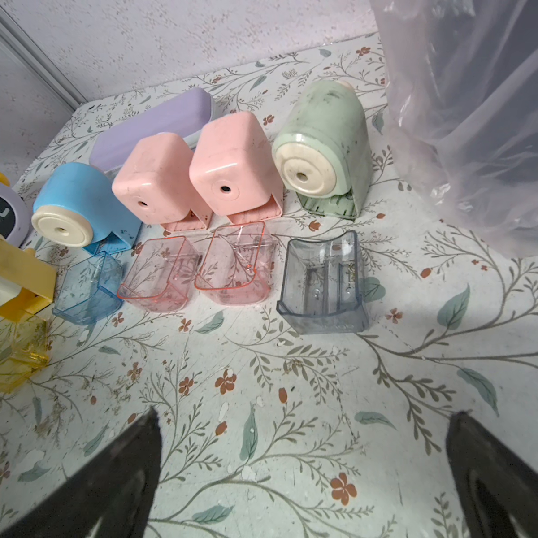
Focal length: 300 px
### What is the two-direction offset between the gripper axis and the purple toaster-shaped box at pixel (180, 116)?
left 158 millimetres / up 74 millimetres

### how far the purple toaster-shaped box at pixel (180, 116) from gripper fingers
383 millimetres

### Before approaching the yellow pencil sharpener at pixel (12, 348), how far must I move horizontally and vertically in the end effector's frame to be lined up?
left 323 millimetres / down 135 millimetres

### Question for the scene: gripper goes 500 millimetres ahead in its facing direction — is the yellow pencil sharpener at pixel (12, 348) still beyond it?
no

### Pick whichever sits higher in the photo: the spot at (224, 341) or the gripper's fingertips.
the spot at (224, 341)

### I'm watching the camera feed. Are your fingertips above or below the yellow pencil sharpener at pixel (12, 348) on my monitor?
below

